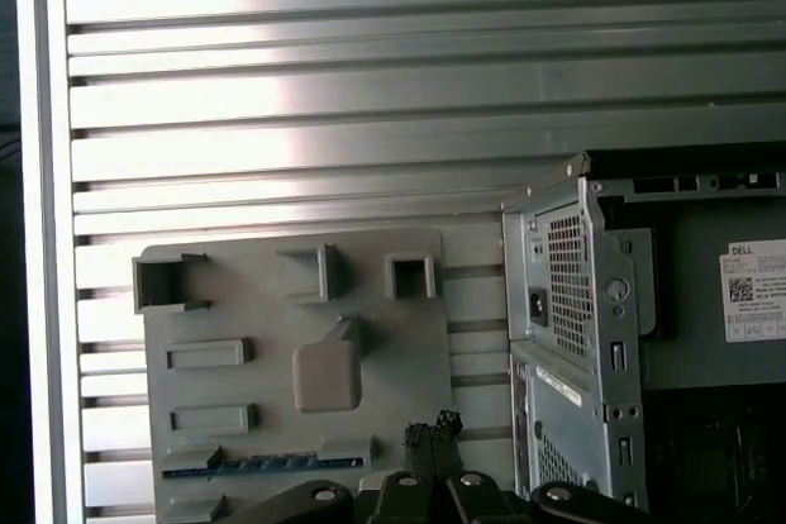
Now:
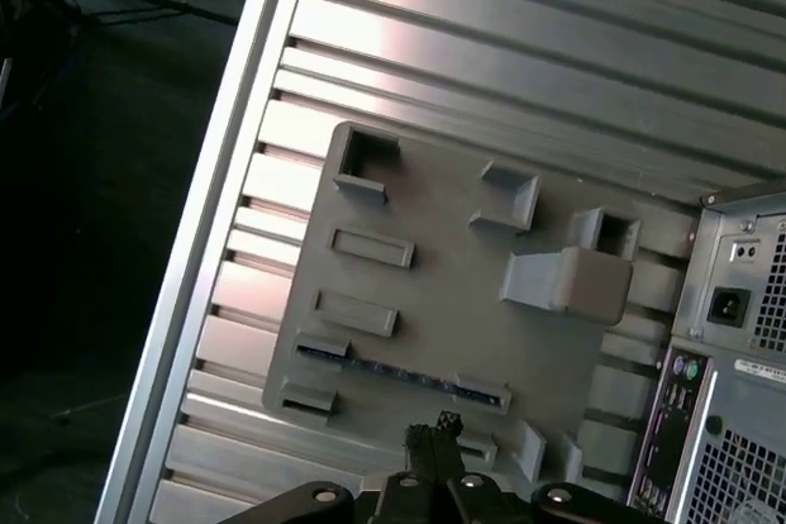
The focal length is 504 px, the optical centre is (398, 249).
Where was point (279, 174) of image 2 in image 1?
[108, 311]
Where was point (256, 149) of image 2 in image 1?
[78, 298]
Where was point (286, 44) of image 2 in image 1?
[74, 191]
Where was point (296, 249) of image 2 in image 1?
[145, 378]
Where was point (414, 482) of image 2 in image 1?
on the gripper
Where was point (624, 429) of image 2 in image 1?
[501, 438]
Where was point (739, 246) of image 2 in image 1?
[534, 244]
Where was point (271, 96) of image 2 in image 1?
[76, 244]
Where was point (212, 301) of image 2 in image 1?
[84, 451]
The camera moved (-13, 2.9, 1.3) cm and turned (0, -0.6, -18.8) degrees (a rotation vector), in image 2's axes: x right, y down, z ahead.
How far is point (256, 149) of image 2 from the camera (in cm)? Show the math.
Same point in image 1: (78, 298)
Lens distortion: small
With the camera's turn undone = (78, 298) rotated by (0, 0.6, 18.8) degrees = (87, 193)
Disparity in x = 87 - 256 = -169 px
Pixels from centre = 87 - 398 = -311 px
Depth = (focal length · move right - pixels from centre · move ahead) / disparity = (504 · (-13) - (-311) · 1.3) / (-169) = (-6552 - (-404.3)) / (-169) = -6147.7 / (-169) = 36.4 cm
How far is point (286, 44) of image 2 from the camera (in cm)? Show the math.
Same point in image 1: (74, 191)
Lens distortion: small
With the camera's turn undone = (74, 191) rotated by (0, 0.6, 18.8) degrees = (117, 92)
Disparity in x = 117 - 286 = -169 px
Pixels from centre = 117 - 398 = -281 px
Depth = (focal length · move right - pixels from centre · move ahead) / disparity = (504 · (-13) - (-281) · 1.3) / (-169) = (-6552 - (-365.3)) / (-169) = -6186.7 / (-169) = 36.6 cm
